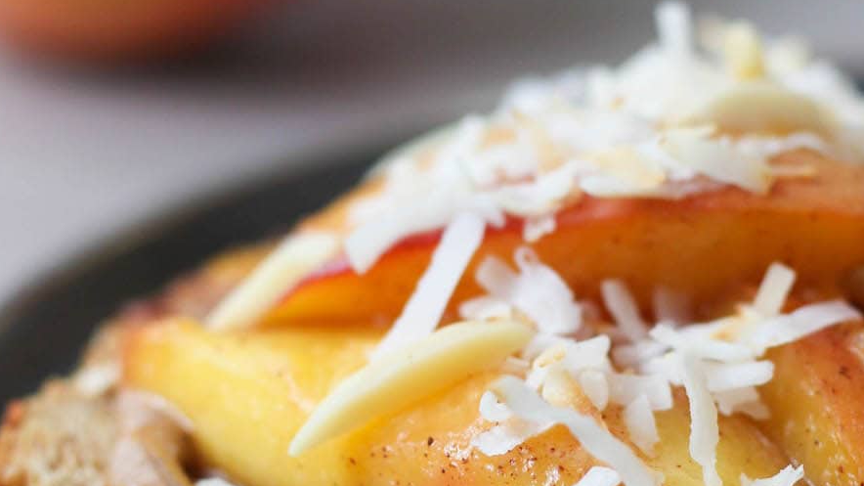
Prompt: How much length does the sliced almond at pixel column 410, row 377 have?
Response: 2.3 cm.

Prompt: Where along the depth axis is the sliced almond at pixel column 410, row 377, counting from the camera?
Response: 28.7 cm.

